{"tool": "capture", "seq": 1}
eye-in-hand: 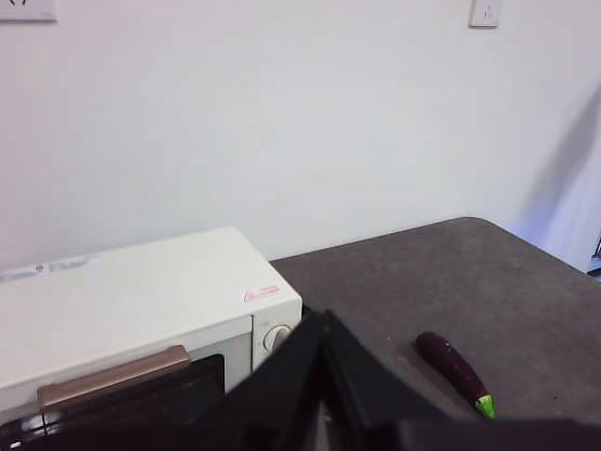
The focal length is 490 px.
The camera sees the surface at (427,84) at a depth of 102.8 cm.
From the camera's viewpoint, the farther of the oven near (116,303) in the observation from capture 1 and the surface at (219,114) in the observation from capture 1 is the surface at (219,114) in the observation from capture 1.
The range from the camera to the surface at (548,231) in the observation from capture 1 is 152.3 cm.
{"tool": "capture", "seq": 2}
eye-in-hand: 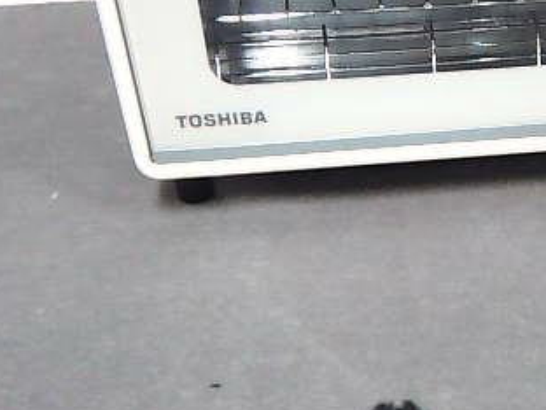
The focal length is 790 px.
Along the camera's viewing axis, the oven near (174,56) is 36.6 cm out.
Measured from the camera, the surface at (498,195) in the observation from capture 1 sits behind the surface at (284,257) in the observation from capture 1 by 27.4 cm.
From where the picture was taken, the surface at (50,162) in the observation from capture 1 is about 74.0 cm away.
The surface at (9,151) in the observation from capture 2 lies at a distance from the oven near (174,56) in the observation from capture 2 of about 17.3 cm.
